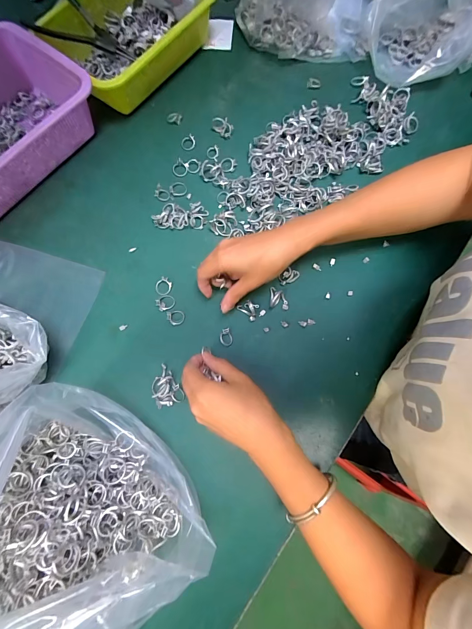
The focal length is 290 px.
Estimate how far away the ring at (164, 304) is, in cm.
38.7
